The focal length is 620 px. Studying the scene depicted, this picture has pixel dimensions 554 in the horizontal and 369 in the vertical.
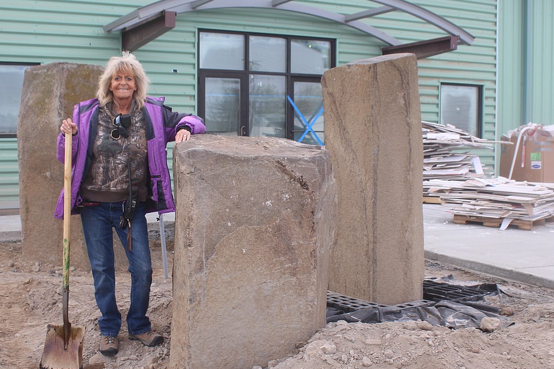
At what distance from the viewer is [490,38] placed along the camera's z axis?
1398cm

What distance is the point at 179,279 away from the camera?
3265mm

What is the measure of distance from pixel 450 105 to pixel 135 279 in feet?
36.8

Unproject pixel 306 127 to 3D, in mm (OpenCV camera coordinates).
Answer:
(566, -1103, 12047)

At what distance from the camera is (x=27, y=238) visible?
5713mm

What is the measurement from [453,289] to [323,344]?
2.07m

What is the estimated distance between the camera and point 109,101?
377 cm

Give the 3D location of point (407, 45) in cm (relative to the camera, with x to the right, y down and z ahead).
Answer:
(257, -274, 1225)

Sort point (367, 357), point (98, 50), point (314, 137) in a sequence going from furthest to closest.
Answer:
point (314, 137), point (98, 50), point (367, 357)

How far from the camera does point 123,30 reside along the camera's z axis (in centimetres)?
995

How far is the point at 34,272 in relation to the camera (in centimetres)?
557

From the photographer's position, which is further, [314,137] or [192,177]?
[314,137]

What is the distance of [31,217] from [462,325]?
3891 millimetres

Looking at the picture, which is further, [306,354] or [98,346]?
[98,346]

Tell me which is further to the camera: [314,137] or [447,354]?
[314,137]

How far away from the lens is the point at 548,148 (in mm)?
11849

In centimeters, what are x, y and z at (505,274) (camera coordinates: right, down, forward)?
(198, 78, 550)

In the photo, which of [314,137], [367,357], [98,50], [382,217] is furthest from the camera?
[314,137]

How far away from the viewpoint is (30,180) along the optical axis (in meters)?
5.64

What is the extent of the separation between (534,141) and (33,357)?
10577mm

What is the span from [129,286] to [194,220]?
2352mm

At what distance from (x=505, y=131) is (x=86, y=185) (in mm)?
12272

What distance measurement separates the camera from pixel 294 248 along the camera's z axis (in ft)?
10.7
